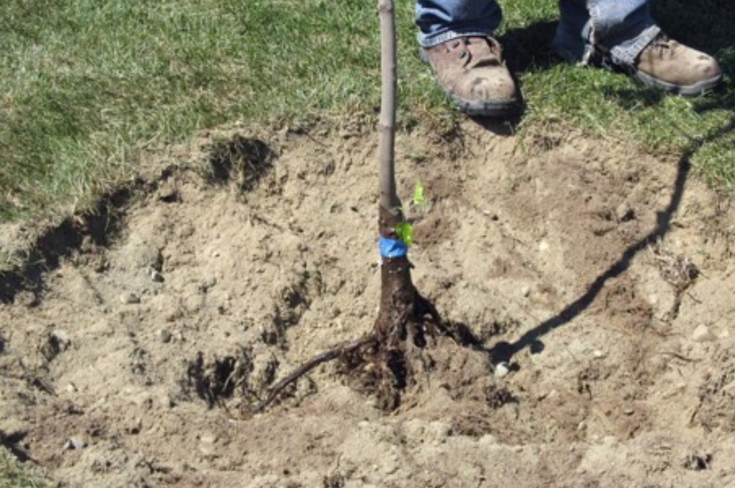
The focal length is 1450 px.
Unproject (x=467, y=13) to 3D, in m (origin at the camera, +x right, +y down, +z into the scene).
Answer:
(0.35, -0.79, 4.96)

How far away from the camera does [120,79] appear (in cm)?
481

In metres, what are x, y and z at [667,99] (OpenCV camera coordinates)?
(1.02, -0.49, 4.93)

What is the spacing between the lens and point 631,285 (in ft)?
14.4

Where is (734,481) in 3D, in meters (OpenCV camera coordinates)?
(0.89, 0.57, 3.50)

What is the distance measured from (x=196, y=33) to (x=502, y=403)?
1916 millimetres

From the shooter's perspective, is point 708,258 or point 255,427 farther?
point 708,258

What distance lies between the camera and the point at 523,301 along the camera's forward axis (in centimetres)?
438

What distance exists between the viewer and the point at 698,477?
3527mm

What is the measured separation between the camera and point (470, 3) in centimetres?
494

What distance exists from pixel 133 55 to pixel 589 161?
160cm

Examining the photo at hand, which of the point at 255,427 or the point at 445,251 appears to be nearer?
the point at 255,427

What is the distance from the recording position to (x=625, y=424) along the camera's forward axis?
3983 mm

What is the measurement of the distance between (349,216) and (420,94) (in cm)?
55

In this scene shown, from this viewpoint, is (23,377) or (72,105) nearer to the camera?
(23,377)

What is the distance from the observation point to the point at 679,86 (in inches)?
196

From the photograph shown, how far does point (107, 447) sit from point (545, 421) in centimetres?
121

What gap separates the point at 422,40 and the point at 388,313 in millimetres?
1381

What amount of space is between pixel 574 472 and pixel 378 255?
3.74 ft

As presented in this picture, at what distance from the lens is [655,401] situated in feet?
13.3

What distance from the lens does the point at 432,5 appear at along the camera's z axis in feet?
16.4
